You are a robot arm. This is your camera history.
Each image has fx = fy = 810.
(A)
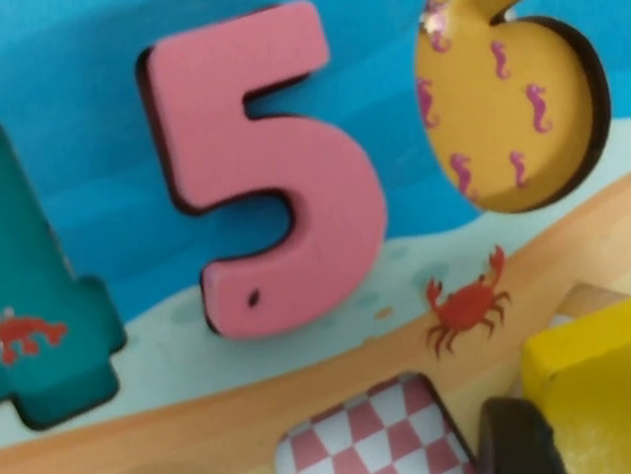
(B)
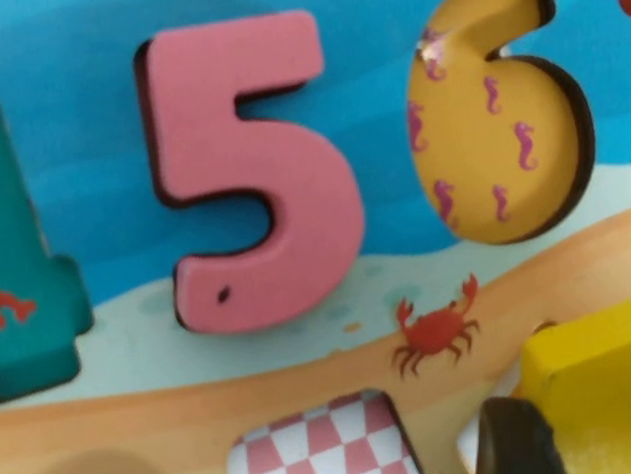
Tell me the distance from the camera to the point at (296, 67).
approx. 0.109 meters
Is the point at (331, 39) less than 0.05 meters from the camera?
no
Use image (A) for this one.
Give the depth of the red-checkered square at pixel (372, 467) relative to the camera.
approx. 0.127 meters
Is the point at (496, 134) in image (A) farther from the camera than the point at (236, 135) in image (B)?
yes
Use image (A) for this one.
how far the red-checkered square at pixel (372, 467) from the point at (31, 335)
approx. 0.055 meters
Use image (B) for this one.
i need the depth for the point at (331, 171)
approx. 0.111 meters
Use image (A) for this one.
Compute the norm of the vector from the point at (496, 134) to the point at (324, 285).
approx. 0.040 meters
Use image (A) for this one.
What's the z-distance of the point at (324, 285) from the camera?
approx. 0.110 meters
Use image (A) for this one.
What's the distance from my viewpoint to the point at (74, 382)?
approx. 0.113 meters
